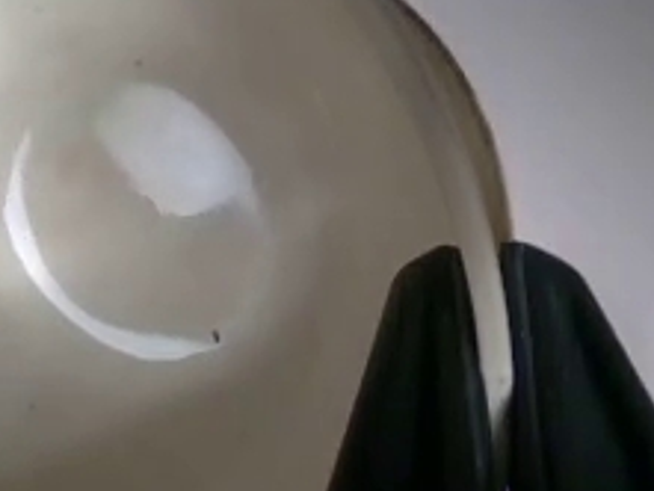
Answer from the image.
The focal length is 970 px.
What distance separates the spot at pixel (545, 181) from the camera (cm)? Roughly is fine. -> 19 cm
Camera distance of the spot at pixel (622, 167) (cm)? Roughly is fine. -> 19 cm
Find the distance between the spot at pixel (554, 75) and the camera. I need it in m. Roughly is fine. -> 0.19 m
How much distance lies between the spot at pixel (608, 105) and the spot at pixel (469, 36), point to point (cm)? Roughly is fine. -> 3 cm
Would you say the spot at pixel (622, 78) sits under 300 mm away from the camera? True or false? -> true
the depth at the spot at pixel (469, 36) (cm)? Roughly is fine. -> 20 cm
